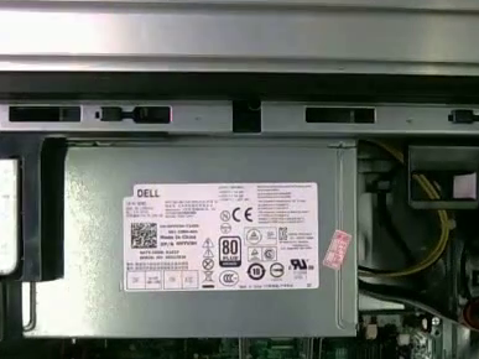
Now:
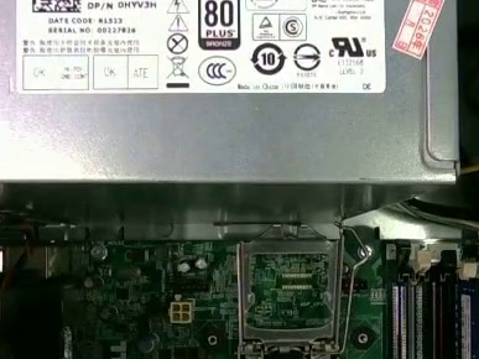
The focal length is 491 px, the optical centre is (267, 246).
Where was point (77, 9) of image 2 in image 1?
[154, 246]
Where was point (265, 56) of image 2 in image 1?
[254, 270]
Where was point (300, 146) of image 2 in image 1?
[273, 317]
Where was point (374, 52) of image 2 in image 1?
[312, 266]
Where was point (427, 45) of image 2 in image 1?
[341, 262]
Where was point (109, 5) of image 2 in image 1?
[171, 243]
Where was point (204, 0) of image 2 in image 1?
[222, 240]
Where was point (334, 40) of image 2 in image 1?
[291, 260]
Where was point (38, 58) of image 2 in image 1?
[135, 272]
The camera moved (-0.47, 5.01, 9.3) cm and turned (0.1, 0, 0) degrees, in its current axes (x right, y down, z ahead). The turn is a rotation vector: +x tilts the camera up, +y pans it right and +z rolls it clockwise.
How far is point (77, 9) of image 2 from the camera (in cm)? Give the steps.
Same point in image 1: (154, 246)
Lens distortion: small
Corrected for the turn = (154, 246) rotated by (-0.1, 0, 0) degrees = (154, 247)
Parallax in y = 247 - 9 = 238 px
Pixels from centre = 247 - 246 = 1 px
Depth = (focal length · move down - pixels from centre · move ahead) / parallax = (491 · 5.01 - 1 · 9.3) / 238 = (2459.91 - 9.3) / 238 = 2450.61 / 238 = 10.3 cm
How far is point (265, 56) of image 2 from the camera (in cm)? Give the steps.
Same point in image 1: (254, 270)
Lens distortion: small
Corrected for the turn = (254, 270) rotated by (-0.1, 0, 0) degrees = (254, 271)
Parallax in y = 271 - 56 = 215 px
Pixels from centre = 271 - 246 = 25 px
Depth = (focal length · move down - pixels from centre · move ahead) / parallax = (491 · 5.01 - 25 · 9.3) / 215 = (2459.91 - 232.5) / 215 = 2227.41 / 215 = 10.4 cm
